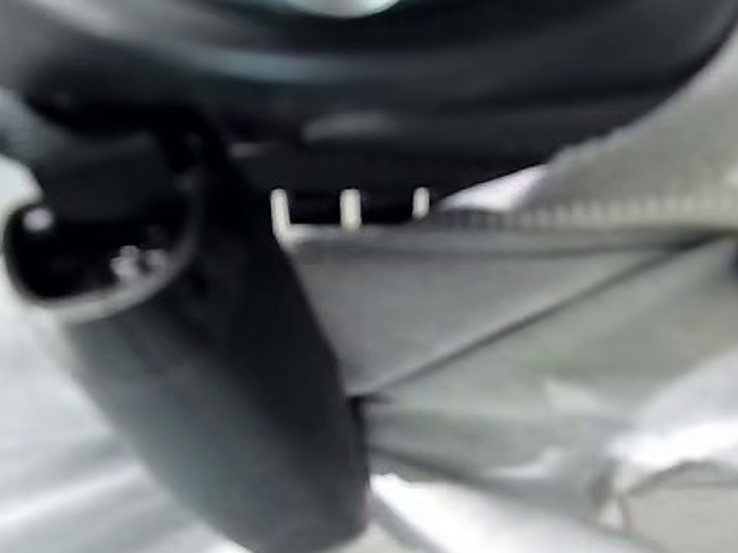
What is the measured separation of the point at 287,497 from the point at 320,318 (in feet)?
0.106

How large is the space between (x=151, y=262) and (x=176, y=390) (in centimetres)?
1.7

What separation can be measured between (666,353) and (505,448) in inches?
1.51

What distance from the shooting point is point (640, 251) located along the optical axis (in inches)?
3.83

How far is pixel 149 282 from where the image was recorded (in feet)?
0.173

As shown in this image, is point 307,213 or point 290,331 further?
point 307,213

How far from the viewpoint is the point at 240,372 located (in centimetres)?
6.2

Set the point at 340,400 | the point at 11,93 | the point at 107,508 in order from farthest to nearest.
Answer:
the point at 107,508
the point at 340,400
the point at 11,93

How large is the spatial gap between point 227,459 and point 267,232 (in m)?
0.034

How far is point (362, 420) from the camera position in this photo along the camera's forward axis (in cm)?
9.7

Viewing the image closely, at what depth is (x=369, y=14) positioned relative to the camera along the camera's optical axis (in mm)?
43

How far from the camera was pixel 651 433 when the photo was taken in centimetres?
9.9

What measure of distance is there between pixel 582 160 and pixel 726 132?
0.034 meters

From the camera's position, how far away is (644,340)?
0.096m

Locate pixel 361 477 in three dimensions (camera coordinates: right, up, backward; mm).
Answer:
(-1, -38, -86)

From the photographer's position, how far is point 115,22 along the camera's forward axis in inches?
1.62

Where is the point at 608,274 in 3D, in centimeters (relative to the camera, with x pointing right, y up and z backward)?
(4.9, 0.0, -9.7)

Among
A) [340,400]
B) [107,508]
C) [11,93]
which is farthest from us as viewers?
[107,508]

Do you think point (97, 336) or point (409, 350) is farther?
point (409, 350)

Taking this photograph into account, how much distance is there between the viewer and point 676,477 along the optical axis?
0.388 ft

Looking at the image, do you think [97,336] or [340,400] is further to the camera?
[340,400]

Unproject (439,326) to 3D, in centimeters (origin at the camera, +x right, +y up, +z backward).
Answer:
(1.4, -1.0, -9.1)

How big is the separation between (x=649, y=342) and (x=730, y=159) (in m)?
0.048
